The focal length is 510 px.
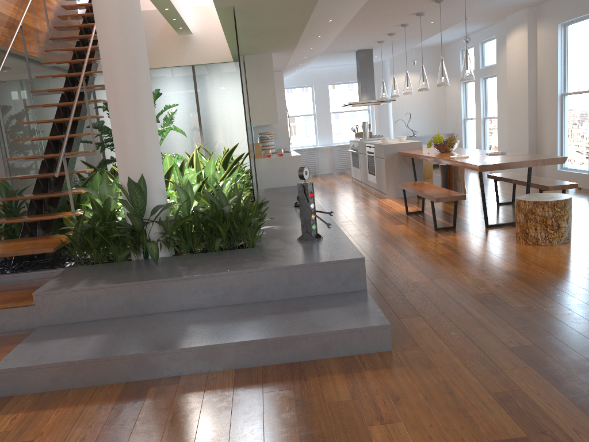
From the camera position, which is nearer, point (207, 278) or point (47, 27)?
point (207, 278)

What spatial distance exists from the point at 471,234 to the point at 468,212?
122 cm

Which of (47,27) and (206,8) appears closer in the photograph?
(47,27)

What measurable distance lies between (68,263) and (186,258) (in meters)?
1.01

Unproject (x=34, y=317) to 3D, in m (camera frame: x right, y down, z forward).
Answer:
(-1.63, 0.61, 3.19)

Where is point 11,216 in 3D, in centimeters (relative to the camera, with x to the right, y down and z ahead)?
(-256, -4, 461)

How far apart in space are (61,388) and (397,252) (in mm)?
3062

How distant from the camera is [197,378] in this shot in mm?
2651

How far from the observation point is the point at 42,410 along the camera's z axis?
248cm

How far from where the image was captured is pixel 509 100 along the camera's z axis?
8.78 metres

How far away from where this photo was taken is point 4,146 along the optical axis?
5110mm

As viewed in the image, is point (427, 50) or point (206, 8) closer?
point (206, 8)

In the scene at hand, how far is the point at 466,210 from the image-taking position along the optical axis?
21.0 ft

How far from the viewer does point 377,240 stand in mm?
5255

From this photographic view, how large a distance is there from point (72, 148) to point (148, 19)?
3.39 meters

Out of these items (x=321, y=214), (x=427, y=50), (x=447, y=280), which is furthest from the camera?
(x=427, y=50)

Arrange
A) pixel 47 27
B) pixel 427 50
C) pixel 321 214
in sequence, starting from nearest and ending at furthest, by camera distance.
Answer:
pixel 321 214 < pixel 47 27 < pixel 427 50

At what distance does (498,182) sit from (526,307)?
5.76 metres

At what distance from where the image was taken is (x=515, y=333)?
9.28 ft

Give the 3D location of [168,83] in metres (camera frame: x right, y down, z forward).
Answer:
(-1.92, -2.09, 7.77)

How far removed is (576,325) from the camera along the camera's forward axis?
9.38 ft

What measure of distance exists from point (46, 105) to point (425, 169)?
6809mm

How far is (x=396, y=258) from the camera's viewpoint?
4.55 meters
